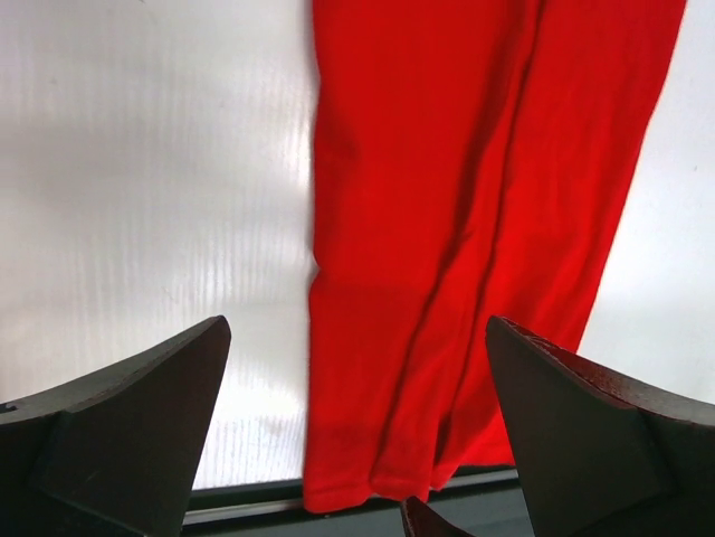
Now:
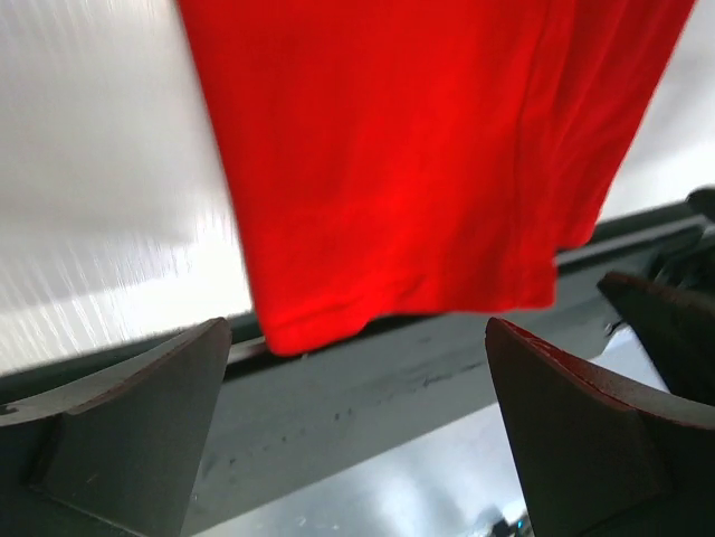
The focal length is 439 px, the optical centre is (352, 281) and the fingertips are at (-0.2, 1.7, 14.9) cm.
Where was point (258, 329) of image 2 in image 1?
[301, 490]
